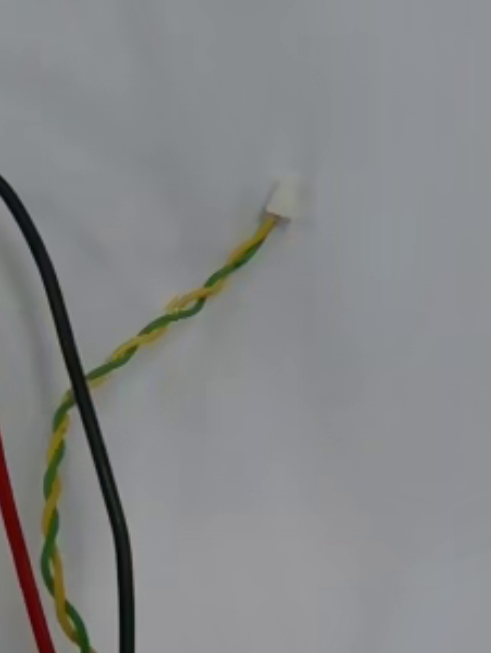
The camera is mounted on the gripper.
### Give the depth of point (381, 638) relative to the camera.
Roughly 14.0 centimetres

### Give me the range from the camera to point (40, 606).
Roughly 13.4 centimetres

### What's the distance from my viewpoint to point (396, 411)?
Roughly 13.5 centimetres

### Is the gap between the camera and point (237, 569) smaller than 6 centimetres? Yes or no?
No

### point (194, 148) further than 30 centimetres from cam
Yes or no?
No

